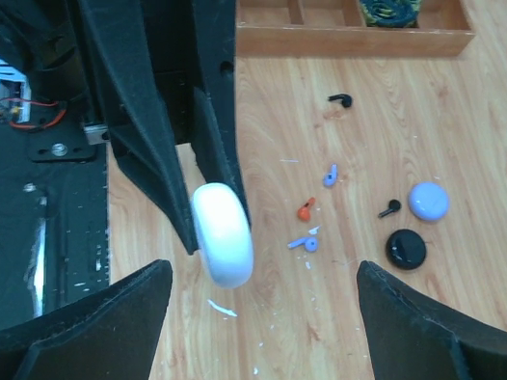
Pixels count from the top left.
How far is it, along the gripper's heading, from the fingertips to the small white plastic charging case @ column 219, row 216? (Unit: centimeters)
2.1cm.
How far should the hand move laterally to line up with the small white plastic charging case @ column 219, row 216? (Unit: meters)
0.019m left.
